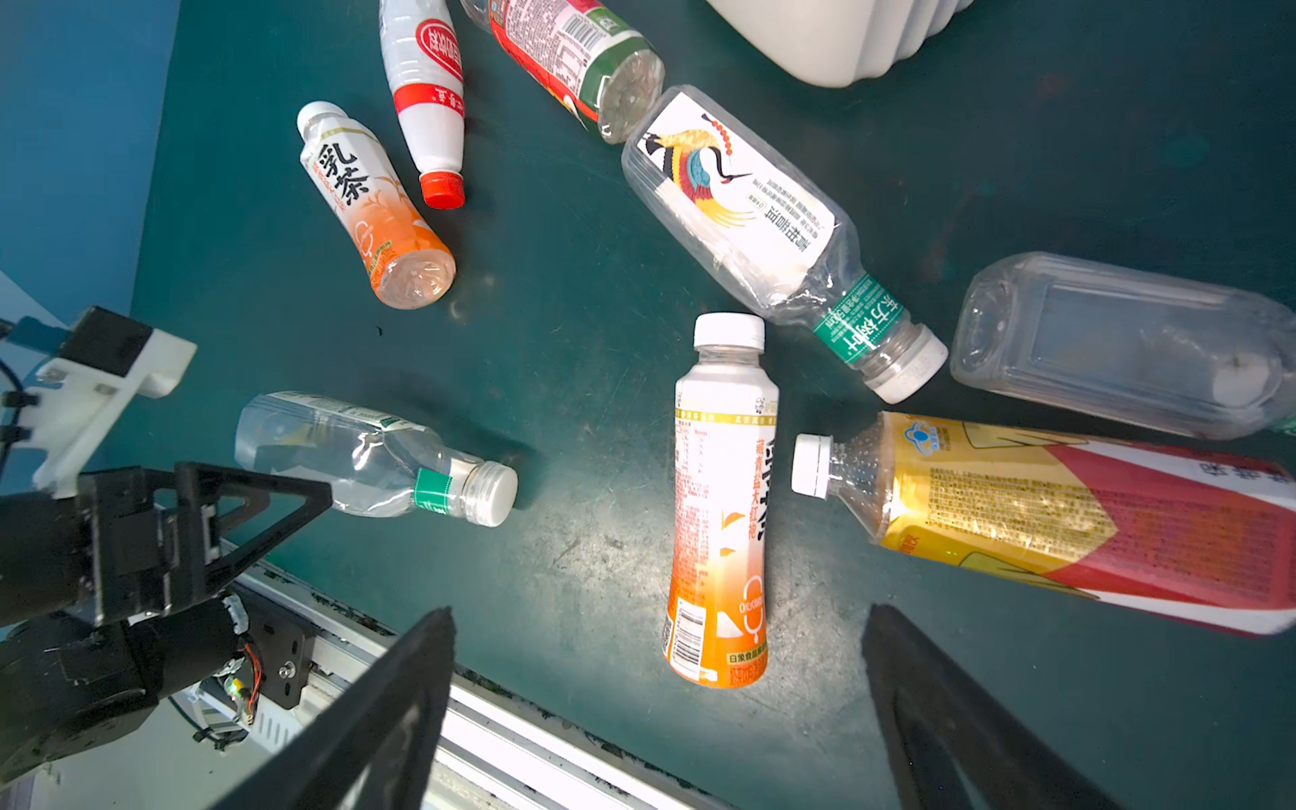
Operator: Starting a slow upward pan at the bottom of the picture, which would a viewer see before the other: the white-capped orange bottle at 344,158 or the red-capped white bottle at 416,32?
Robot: the white-capped orange bottle
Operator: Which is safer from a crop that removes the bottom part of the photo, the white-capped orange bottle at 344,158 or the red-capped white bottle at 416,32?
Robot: the red-capped white bottle
